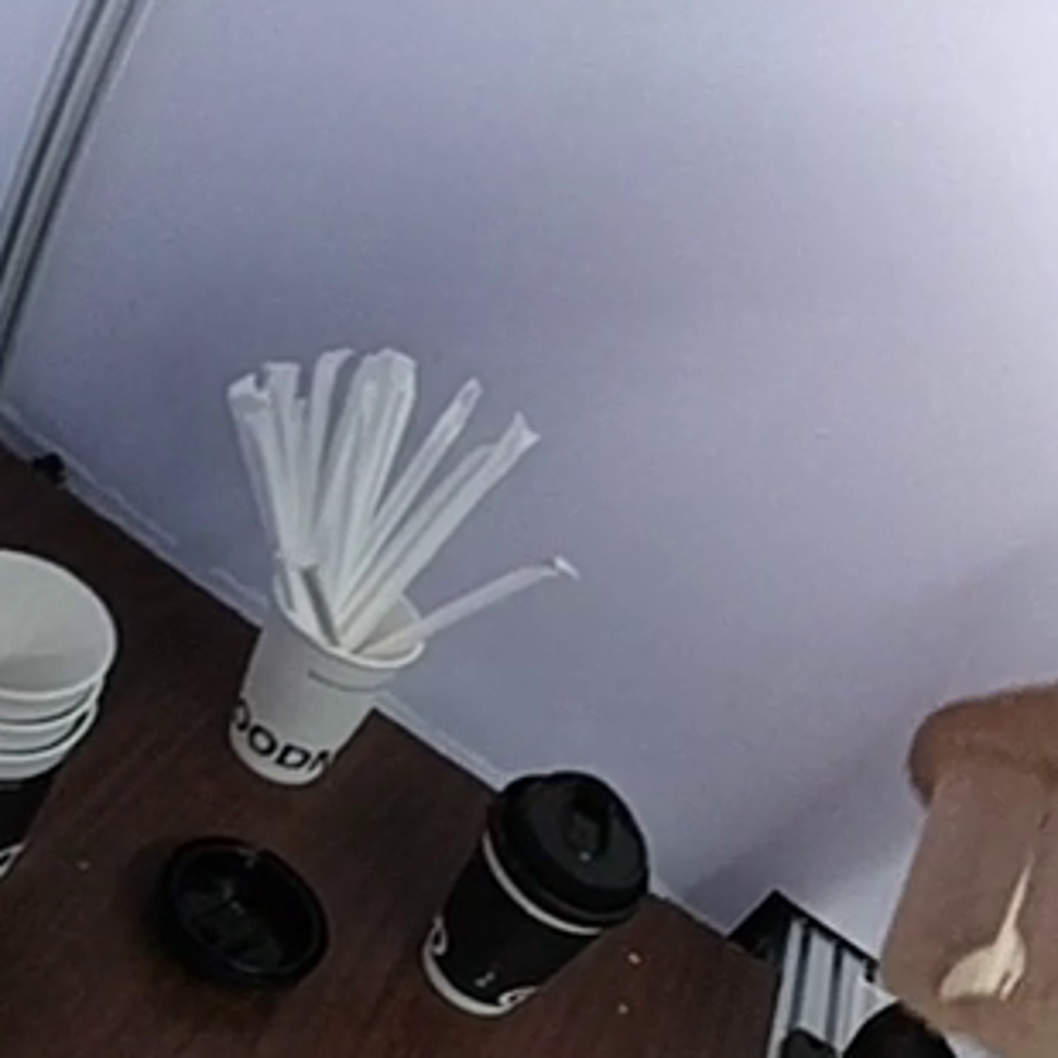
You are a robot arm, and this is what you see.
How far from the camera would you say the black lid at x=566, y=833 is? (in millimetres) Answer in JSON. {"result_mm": 548}
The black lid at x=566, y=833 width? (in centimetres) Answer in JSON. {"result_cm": 8.5}
